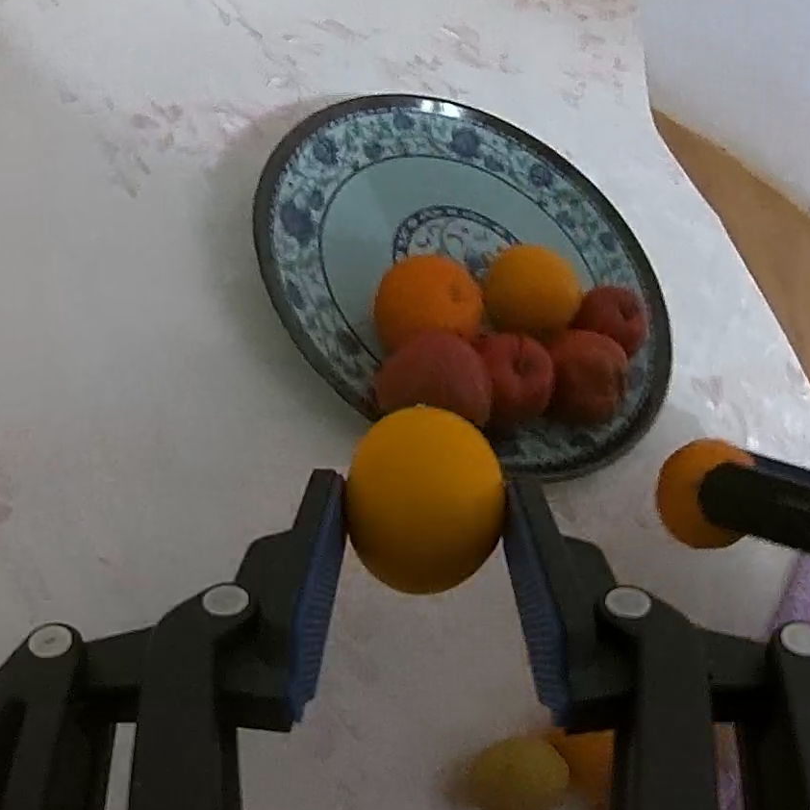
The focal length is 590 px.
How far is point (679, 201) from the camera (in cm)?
34.9
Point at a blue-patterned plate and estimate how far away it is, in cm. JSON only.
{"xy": [371, 182], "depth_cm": 23.5}
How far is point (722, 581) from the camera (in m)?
0.214
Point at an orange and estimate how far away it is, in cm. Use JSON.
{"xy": [424, 477], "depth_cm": 11.1}
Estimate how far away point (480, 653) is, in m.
0.162
